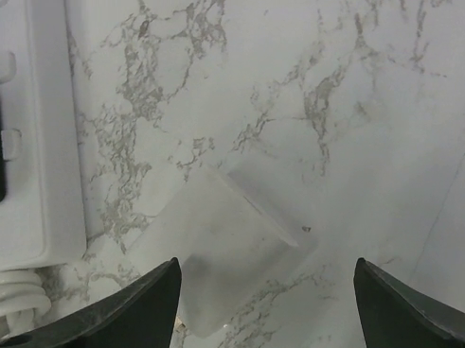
- the white power strip along-axis offset from the gripper tips: 109mm
- sideways offset of the white power strip from fingertips: left by 127mm
